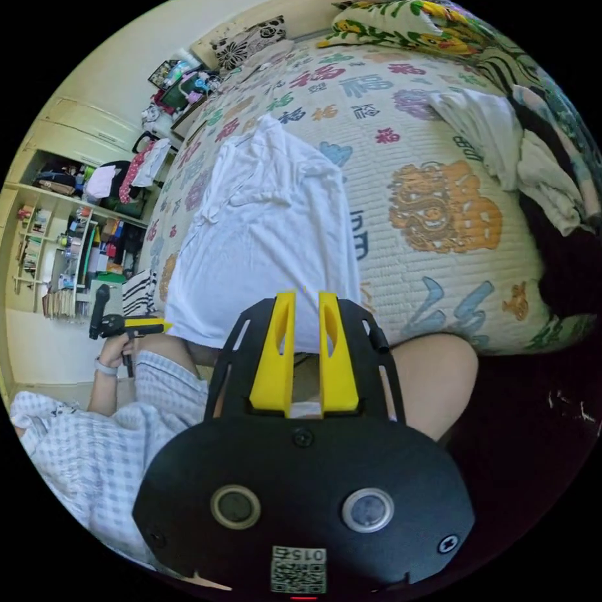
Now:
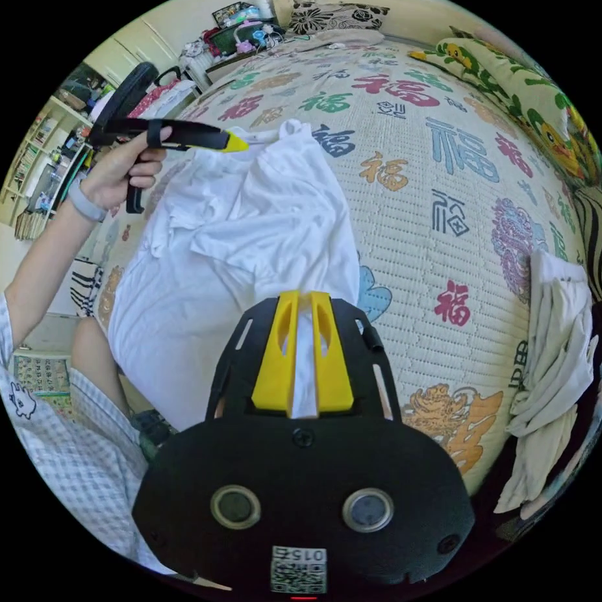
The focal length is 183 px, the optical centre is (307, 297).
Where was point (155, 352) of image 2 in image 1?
[221, 265]
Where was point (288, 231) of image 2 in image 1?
[289, 153]
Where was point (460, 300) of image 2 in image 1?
[389, 133]
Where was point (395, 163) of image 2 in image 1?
[328, 107]
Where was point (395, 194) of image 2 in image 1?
[334, 117]
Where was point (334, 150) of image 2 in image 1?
[295, 118]
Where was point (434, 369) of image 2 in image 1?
[396, 161]
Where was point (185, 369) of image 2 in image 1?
[248, 251]
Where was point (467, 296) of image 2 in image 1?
[393, 130]
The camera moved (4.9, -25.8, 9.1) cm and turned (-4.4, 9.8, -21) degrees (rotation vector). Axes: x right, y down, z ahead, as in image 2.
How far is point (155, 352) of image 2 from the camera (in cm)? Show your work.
Same point in image 1: (221, 265)
Lens distortion: too large to triangulate
Depth ≈ 23.1 cm
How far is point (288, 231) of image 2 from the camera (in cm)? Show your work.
Same point in image 1: (289, 153)
Lens distortion: too large to triangulate
Depth ≈ 20.2 cm
